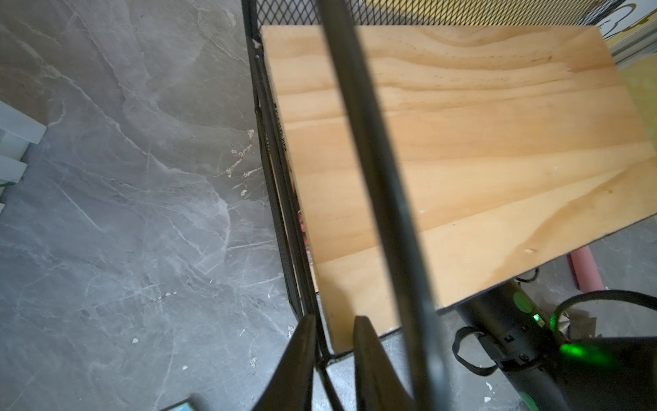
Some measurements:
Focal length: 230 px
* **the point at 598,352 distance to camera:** 13 centimetres.
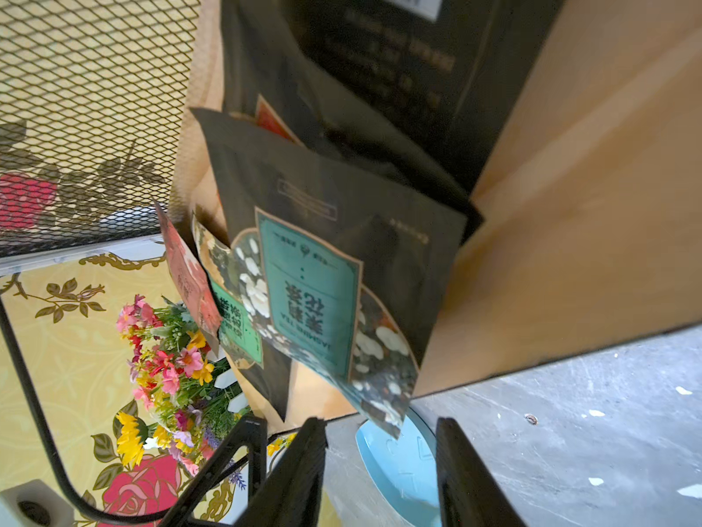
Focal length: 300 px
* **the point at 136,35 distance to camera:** 37 centimetres.
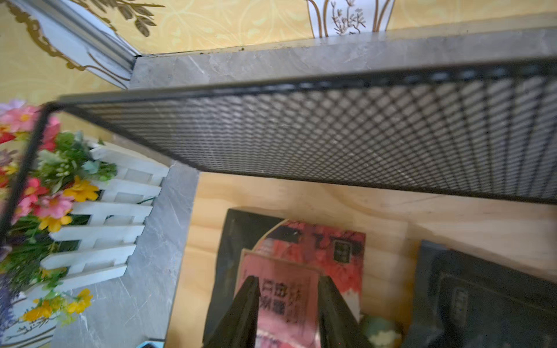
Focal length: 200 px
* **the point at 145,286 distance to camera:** 34 centimetres.
